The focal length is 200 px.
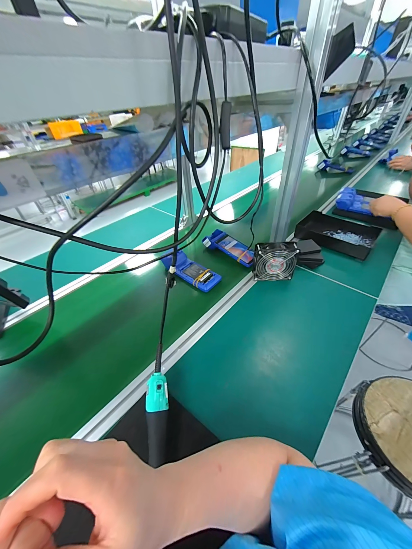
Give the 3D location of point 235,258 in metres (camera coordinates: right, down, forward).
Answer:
(0.102, -0.057, 0.711)

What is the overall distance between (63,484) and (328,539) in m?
0.22

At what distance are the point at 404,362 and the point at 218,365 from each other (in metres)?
1.25

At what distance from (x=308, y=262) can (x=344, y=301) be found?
0.16 m

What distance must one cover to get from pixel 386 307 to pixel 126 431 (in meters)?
1.03

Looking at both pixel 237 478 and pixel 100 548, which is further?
pixel 237 478

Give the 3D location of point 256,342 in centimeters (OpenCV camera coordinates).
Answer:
(12.5, 17.0, 51.1)

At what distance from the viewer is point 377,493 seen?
77.0 cm

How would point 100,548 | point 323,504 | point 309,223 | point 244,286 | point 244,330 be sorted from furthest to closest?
point 309,223
point 244,286
point 244,330
point 323,504
point 100,548

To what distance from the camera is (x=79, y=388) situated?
0.57 metres

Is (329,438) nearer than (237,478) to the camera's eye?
No

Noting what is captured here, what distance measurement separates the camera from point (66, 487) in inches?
4.75

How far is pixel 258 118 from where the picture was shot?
0.33 m

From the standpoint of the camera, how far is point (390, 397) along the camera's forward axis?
599 mm

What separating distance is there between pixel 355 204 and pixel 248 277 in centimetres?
65.0

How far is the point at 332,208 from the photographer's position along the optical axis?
0.94 meters

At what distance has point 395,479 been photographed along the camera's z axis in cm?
50.1

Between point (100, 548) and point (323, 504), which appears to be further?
point (323, 504)

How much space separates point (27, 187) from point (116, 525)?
0.38 metres

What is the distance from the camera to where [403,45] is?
4.512 ft

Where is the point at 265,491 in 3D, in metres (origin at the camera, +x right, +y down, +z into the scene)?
(0.069, 0.249, 0.234)

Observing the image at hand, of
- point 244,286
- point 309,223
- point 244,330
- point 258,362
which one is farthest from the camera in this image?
point 309,223

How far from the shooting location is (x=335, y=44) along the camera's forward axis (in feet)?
1.30
